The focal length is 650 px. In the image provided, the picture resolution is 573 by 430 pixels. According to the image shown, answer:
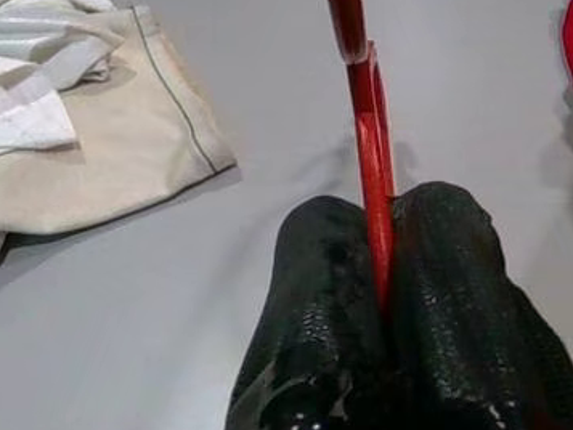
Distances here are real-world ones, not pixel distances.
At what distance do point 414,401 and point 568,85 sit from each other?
27.1 centimetres

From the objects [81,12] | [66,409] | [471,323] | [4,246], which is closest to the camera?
[471,323]

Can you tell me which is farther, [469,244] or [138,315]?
[138,315]

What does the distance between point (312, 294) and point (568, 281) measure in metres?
0.149

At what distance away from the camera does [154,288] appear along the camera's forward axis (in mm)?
213

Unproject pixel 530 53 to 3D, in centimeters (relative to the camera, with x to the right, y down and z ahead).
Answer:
(12.6, -8.3, 32.2)

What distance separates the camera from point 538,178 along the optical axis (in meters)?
0.235

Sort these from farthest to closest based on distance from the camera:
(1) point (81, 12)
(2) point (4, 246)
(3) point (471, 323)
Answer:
1. (1) point (81, 12)
2. (2) point (4, 246)
3. (3) point (471, 323)

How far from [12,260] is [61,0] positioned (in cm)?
18.8

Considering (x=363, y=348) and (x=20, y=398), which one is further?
(x=20, y=398)

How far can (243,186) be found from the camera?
25.1 cm

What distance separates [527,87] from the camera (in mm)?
293

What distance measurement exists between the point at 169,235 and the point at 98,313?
3.9 centimetres

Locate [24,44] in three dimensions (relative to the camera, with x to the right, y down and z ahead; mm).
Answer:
(-124, -82, 316)

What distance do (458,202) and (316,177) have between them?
0.171 metres

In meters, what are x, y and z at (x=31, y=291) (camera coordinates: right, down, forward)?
(-0.081, 0.024, 0.217)

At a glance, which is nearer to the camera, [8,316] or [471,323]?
[471,323]

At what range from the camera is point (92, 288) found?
21.6 cm

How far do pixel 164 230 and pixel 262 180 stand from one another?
0.140 ft

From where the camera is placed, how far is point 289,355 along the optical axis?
62 millimetres

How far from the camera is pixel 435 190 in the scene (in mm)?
85

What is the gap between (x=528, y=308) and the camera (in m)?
0.069

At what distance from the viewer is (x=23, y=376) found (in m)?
0.190
